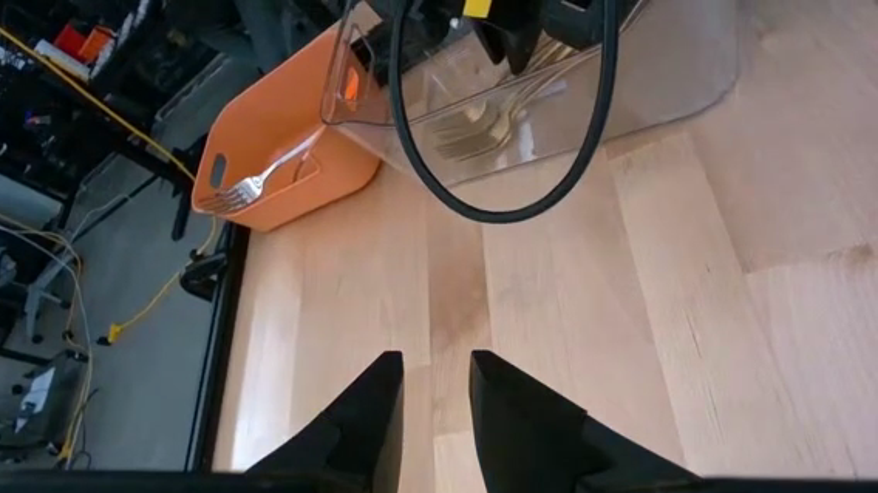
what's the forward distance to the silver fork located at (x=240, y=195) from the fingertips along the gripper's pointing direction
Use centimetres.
~41.5 centimetres

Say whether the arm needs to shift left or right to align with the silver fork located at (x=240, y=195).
Left

